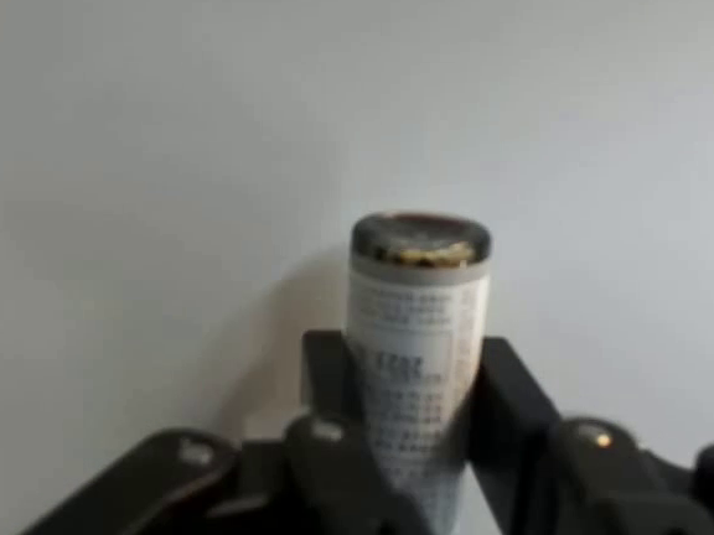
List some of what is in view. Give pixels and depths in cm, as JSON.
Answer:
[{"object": "small white bottle", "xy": [417, 377], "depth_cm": 15.7}]

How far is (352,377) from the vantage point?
0.16m

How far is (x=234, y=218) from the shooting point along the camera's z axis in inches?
6.89

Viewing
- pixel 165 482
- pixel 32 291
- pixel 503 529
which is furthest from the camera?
pixel 32 291

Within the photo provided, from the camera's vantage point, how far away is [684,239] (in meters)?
0.19

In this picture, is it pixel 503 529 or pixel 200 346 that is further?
pixel 200 346

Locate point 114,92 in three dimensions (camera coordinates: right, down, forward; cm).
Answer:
(-4.4, -3.2, 16.3)

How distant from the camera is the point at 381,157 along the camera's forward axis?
175 millimetres

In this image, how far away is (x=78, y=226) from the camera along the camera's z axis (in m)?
0.17

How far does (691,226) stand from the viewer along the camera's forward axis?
0.619 ft

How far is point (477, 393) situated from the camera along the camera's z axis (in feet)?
0.54

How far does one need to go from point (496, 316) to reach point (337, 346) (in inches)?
1.75

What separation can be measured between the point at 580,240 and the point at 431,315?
47 mm

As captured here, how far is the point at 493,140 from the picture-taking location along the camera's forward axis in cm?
17.7

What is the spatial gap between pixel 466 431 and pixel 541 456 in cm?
2.7

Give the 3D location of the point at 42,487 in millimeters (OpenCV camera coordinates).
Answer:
(-69, 48, 191)

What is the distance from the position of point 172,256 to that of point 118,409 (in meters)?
0.04

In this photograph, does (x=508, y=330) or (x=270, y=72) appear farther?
(x=508, y=330)
